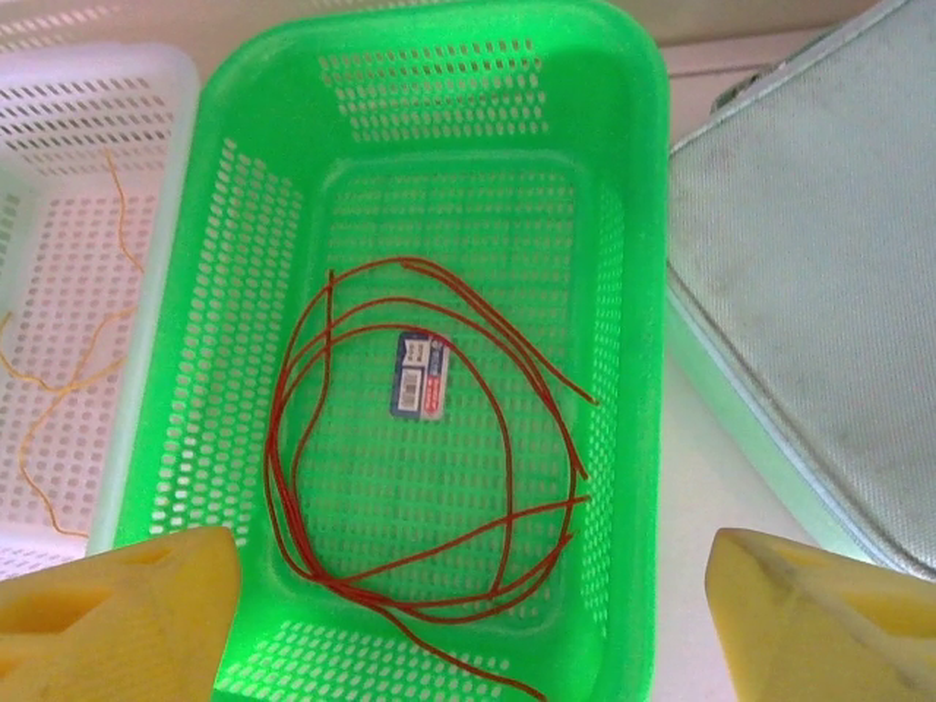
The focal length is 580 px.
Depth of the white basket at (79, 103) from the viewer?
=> Roughly 15.1 inches
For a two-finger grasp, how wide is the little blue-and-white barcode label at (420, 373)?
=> Roughly 1.3 inches
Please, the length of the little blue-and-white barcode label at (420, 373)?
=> Roughly 2.0 inches
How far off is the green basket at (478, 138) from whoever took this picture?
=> Roughly 14.9 inches
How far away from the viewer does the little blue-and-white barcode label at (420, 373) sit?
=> Roughly 14.3 inches
